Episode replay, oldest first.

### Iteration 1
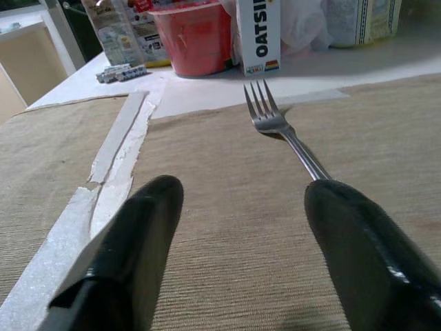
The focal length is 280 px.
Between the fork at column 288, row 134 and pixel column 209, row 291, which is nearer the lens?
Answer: Pixel column 209, row 291

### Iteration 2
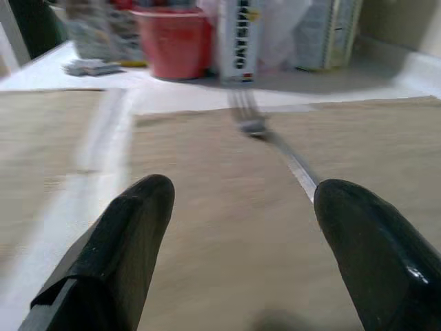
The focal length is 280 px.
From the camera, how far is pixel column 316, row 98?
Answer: 0.327 meters
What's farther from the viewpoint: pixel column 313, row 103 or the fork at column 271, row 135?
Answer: Pixel column 313, row 103

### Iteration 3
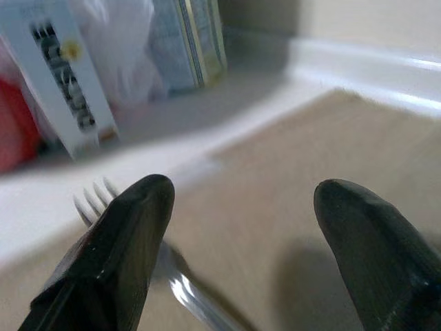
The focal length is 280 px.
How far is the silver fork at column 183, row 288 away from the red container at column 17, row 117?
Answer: 0.202 meters
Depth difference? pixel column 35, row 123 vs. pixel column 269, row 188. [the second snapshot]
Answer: 0.088 meters
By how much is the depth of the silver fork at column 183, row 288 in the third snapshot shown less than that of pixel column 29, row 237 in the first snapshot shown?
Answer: 0.043 meters
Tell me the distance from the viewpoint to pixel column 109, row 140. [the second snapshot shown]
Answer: 0.243 meters
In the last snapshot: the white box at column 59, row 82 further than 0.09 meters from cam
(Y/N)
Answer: Y
